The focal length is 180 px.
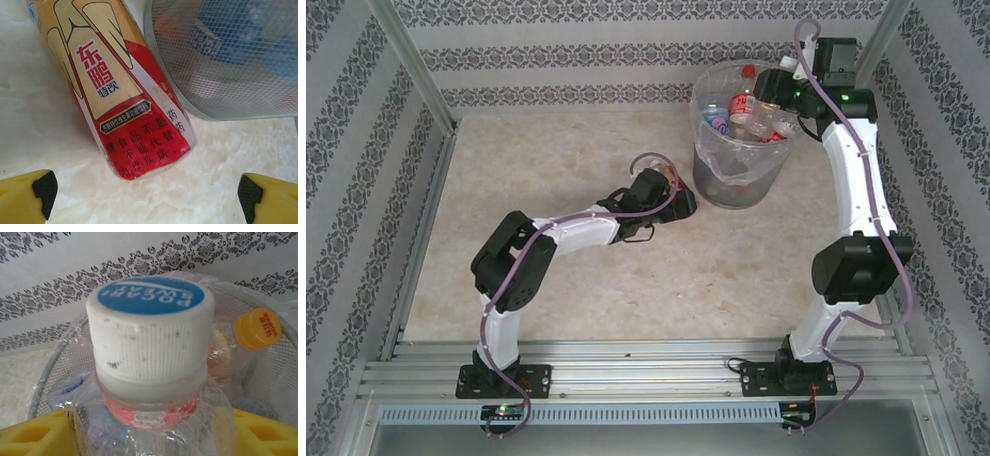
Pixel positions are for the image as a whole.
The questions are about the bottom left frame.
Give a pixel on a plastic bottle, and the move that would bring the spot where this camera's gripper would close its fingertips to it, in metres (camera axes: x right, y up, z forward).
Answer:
(149, 339), offset (-0.001, 0.037, -0.039)

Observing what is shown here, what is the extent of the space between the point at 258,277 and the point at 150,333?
407mm

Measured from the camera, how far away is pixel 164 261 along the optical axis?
339 mm

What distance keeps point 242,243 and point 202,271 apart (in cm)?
7.9

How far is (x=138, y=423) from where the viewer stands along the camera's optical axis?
6.8 centimetres

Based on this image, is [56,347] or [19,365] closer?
[56,347]

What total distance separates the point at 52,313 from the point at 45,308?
0.023m

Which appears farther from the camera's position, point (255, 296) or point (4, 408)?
point (4, 408)

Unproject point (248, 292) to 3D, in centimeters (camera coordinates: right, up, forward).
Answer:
(8.8, 4.8, 16.2)

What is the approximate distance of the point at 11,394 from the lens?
0.620 meters

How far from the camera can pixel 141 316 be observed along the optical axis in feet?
0.176

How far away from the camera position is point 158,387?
0.062 m

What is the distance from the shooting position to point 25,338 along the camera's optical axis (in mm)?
600

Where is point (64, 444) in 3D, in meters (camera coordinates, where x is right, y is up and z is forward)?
(-0.032, -0.038, 0.070)

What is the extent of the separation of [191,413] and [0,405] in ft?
2.538

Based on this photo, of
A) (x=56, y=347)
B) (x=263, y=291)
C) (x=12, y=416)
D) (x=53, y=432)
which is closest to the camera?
(x=53, y=432)

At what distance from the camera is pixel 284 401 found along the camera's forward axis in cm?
16.0

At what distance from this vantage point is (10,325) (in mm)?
530
